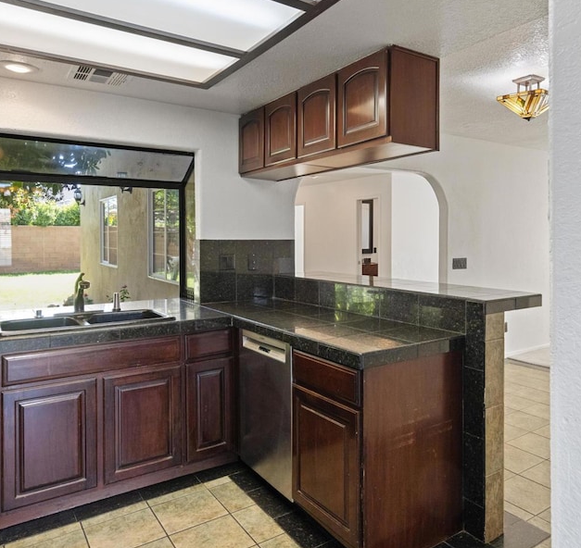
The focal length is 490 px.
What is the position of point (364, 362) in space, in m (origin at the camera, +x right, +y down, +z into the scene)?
(0.28, 0.34, 1.87)

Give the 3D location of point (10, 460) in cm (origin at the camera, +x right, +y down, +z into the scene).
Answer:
(-127, 85, 222)

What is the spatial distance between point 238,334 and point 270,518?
0.96 metres

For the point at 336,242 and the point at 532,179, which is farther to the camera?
the point at 336,242

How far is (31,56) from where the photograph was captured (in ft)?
7.34

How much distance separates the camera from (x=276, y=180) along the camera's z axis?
3.51 metres

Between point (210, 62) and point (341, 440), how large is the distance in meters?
1.87

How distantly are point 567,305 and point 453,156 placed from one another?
14.7ft

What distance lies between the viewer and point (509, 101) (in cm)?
294

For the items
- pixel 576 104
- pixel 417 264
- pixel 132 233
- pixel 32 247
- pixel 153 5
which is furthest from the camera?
pixel 417 264

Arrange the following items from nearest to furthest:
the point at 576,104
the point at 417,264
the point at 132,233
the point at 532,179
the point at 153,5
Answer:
the point at 576,104, the point at 153,5, the point at 132,233, the point at 532,179, the point at 417,264

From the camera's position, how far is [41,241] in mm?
3326

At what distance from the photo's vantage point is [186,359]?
8.75 ft

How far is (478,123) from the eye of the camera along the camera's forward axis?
4.11m

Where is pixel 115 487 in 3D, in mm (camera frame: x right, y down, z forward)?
(-886, 1080, 2480)

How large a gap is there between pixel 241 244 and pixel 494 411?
1.96 metres

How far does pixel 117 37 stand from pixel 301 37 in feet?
2.59

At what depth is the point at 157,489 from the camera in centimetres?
261

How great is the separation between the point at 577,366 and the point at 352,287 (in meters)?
2.32

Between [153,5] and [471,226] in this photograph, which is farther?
[471,226]

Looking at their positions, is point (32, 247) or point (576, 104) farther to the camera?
point (32, 247)

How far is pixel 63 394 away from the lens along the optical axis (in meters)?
2.32

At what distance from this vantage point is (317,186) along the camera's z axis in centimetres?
744
